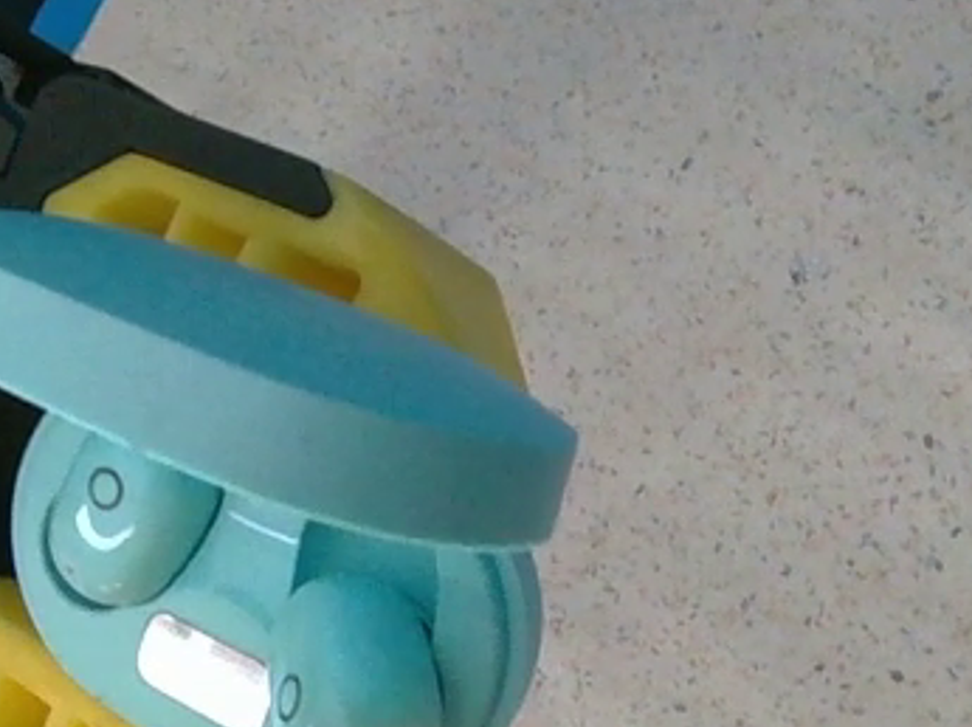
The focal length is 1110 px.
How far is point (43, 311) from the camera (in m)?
0.084
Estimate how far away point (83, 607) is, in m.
0.118
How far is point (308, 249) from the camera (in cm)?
12.5
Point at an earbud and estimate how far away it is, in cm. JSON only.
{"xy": [356, 691], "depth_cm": 10.2}
